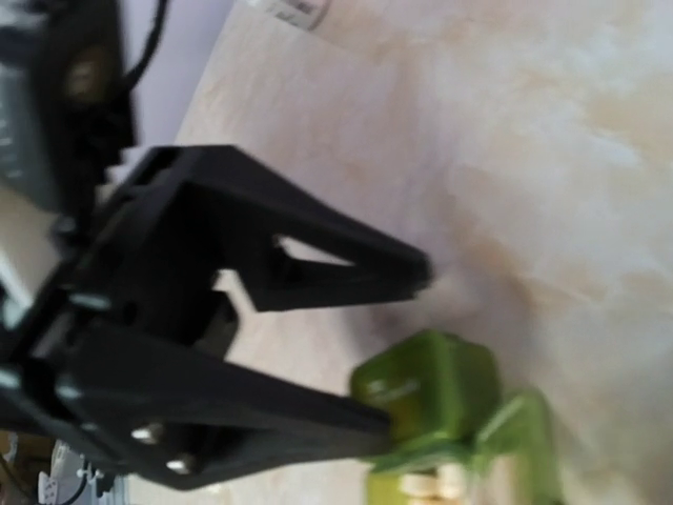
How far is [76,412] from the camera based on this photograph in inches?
4.84

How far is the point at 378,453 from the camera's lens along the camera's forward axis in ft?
0.441

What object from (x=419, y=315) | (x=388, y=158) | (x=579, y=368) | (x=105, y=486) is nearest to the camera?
(x=579, y=368)

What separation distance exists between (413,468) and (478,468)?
0.069 feet

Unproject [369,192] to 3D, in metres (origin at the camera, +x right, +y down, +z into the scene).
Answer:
(0.016, -0.025, 0.219)

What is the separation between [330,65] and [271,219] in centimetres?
15.1

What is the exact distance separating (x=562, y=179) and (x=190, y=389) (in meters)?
0.109

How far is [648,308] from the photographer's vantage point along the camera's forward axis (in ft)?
0.356

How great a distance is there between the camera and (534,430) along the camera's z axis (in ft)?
0.403

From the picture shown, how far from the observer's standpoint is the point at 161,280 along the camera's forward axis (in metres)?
0.158

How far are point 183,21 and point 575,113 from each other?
56.1 centimetres

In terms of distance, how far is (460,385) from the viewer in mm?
125

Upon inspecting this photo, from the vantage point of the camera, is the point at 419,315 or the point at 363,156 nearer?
the point at 419,315

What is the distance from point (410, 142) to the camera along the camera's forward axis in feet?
0.663

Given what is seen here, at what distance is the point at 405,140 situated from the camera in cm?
20.6

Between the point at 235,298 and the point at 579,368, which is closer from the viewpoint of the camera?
the point at 579,368

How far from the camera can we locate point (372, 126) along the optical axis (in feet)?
0.751

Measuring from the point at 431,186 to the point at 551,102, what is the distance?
53mm

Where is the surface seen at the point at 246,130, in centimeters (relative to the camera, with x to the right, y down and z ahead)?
(-6.1, -8.8, 38.1)

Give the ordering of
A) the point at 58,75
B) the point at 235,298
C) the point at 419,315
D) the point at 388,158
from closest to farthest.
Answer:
the point at 58,75
the point at 419,315
the point at 388,158
the point at 235,298

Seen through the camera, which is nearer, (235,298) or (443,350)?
(443,350)

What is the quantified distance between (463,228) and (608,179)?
5.1cm

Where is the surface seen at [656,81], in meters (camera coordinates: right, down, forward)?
(0.080, -0.042, 0.117)
